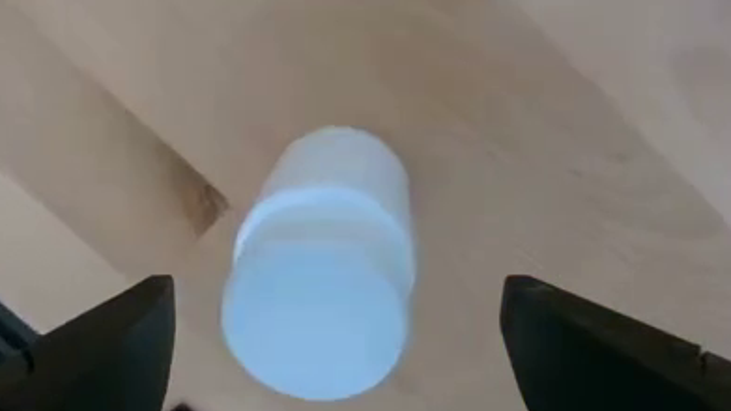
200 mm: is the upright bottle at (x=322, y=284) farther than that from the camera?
no
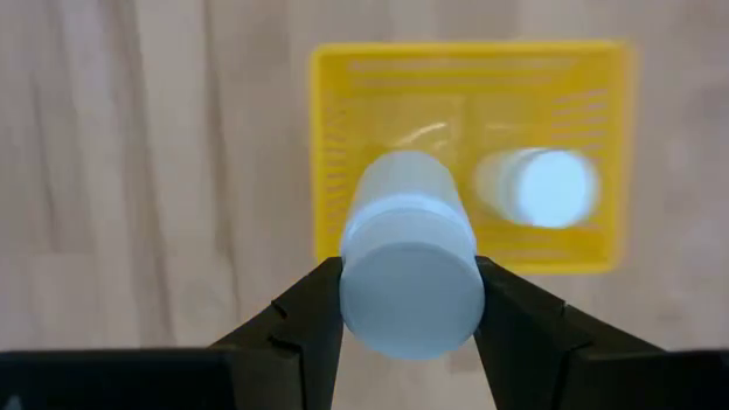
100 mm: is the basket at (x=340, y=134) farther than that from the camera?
yes
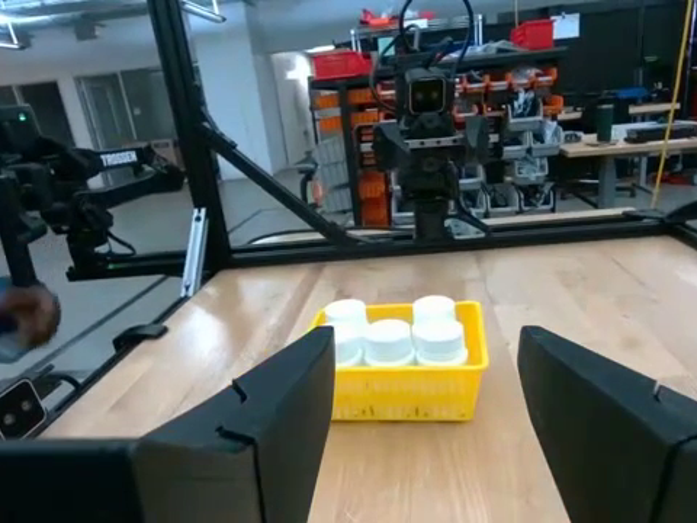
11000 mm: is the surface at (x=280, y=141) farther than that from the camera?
no
